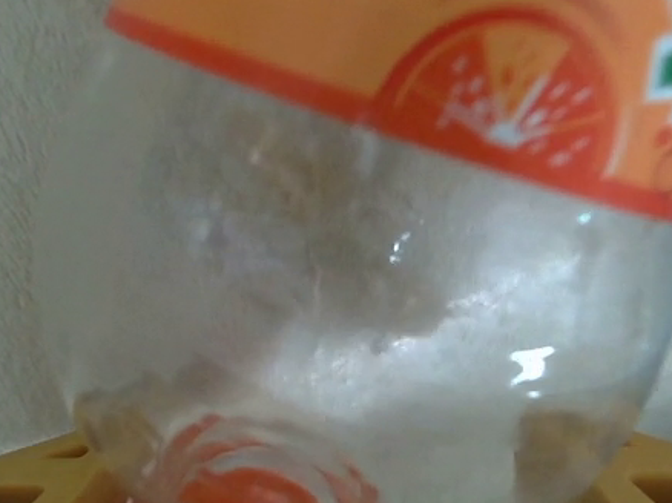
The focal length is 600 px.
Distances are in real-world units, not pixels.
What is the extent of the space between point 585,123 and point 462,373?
0.142ft

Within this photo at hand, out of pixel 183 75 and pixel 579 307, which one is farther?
pixel 579 307

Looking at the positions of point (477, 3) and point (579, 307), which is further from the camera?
point (579, 307)

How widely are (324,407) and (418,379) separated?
0.047 ft

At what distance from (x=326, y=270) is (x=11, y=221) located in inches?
1.83

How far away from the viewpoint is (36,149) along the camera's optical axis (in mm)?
83

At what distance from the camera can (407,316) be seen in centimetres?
8.9

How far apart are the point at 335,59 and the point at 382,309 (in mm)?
36

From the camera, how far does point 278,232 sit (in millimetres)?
87

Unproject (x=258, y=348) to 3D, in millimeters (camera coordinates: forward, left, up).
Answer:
(83, 11, -13)

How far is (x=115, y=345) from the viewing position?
85mm

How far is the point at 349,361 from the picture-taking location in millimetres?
83

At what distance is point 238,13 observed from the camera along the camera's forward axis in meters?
0.080

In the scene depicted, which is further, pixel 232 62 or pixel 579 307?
pixel 579 307

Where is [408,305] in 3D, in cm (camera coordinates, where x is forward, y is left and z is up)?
(8.9, -1.1, -0.8)

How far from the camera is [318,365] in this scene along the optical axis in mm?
82

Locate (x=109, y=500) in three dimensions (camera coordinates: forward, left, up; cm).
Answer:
(7.8, 2.9, -3.2)

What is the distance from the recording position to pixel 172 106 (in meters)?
0.083

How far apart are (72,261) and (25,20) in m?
0.034

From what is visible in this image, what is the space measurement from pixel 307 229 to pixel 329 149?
1.2cm

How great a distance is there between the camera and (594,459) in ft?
0.247
